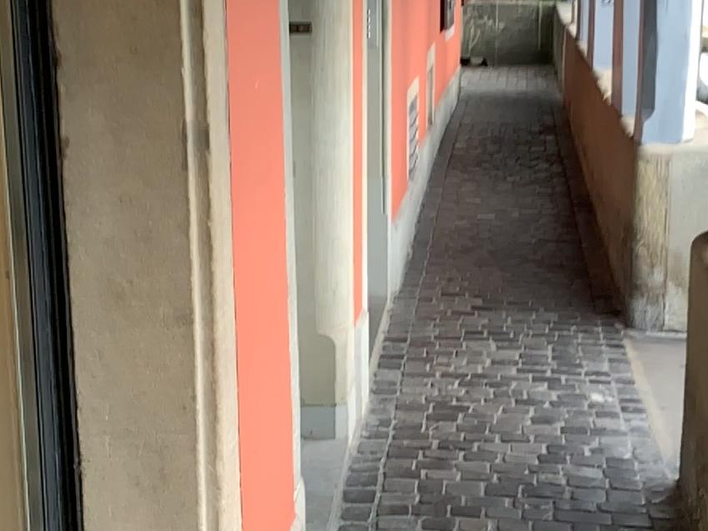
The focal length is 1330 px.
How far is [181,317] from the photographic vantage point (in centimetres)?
195

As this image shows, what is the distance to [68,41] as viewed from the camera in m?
1.87

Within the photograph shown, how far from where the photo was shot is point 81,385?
2.00 metres

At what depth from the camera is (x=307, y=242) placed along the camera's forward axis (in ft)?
11.6

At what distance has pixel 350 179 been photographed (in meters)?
4.18

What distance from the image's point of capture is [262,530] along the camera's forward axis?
2.40 m

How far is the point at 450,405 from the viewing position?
4.55 meters

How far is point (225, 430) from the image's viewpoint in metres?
2.04
